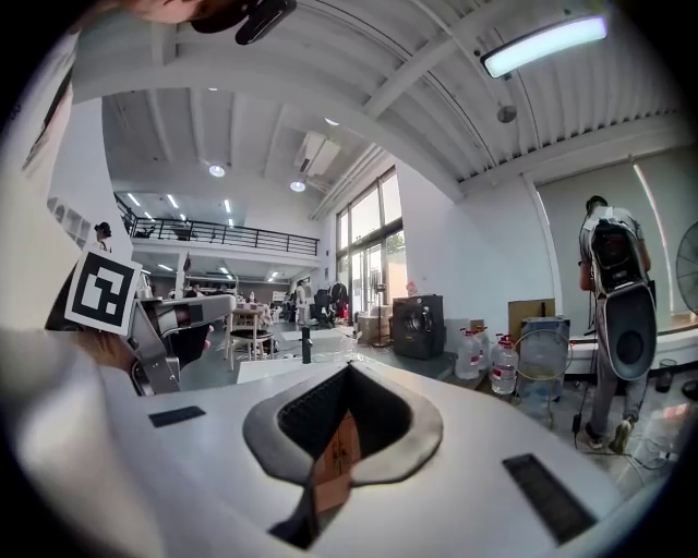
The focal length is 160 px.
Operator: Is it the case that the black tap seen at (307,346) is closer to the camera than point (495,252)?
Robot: yes
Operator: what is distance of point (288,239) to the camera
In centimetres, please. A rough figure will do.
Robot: The depth is 660 cm.
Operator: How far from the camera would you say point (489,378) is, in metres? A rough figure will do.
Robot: Close to 1.32 m.
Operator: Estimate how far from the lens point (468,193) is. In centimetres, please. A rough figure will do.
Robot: Somewhere near 210 cm.
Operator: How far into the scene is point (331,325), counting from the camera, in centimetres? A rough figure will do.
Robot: I'd say 507 cm.
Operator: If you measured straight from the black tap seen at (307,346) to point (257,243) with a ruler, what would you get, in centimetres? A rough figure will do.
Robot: roughly 644 cm
